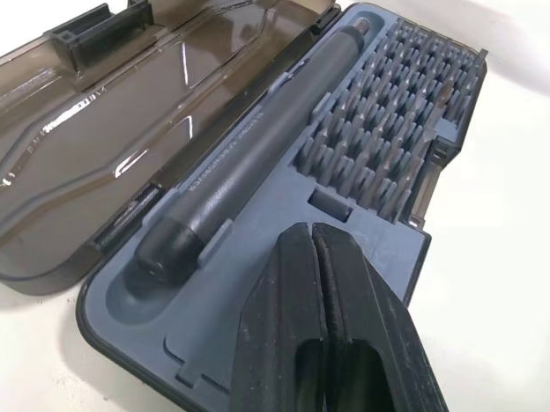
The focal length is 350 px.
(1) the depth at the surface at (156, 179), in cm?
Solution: 11.0 centimetres.
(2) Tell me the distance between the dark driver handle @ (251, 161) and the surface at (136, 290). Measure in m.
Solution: 0.048 metres.
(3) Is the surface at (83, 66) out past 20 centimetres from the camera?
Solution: Nope.
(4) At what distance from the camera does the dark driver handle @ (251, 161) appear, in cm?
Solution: 10.5 centimetres.
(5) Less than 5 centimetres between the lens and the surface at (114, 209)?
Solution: Nope.
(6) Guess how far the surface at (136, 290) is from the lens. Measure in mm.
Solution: 86 millimetres.
